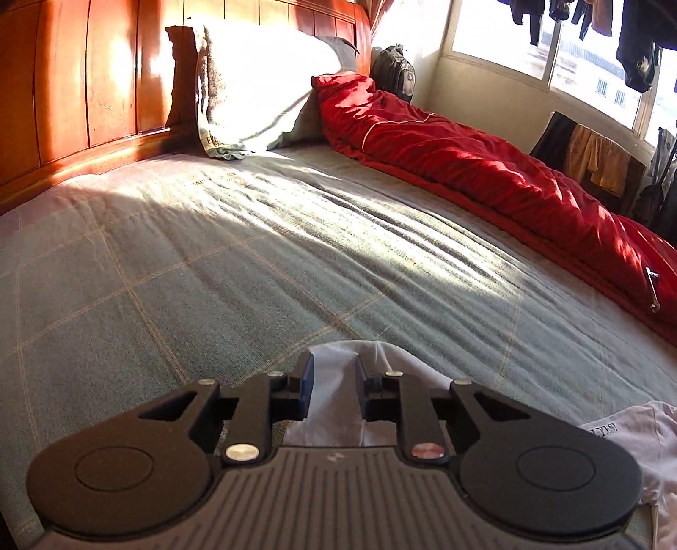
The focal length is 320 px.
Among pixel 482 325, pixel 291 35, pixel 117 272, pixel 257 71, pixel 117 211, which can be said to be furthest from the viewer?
pixel 291 35

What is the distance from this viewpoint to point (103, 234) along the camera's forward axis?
0.34 m

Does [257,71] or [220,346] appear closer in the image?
[220,346]

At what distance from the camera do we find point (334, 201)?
536 mm

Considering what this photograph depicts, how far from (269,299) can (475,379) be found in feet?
0.70

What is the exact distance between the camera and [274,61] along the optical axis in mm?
665

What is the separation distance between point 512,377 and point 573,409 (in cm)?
9.2

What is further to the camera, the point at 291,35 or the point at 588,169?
the point at 588,169

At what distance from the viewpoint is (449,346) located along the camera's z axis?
30.1 centimetres

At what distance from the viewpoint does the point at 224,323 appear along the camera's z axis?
269 mm

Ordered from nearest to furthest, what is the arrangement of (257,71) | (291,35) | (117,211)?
(117,211)
(257,71)
(291,35)

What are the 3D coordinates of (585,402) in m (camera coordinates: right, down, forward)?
(0.290, 0.136, 0.260)

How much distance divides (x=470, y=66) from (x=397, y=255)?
222.6 cm

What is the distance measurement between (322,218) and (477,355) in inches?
11.64

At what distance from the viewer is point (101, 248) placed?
1.037 ft

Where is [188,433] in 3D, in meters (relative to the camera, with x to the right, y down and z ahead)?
(-0.034, 0.034, 0.062)

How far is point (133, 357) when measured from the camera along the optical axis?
21.9cm

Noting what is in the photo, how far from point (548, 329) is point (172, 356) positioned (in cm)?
44.2

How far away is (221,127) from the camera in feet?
2.07

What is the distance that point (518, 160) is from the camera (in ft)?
2.42

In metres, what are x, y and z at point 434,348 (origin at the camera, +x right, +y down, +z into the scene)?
(0.098, 0.062, 0.297)

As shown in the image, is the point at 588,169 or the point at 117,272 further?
the point at 588,169

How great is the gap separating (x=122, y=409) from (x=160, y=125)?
0.70 meters
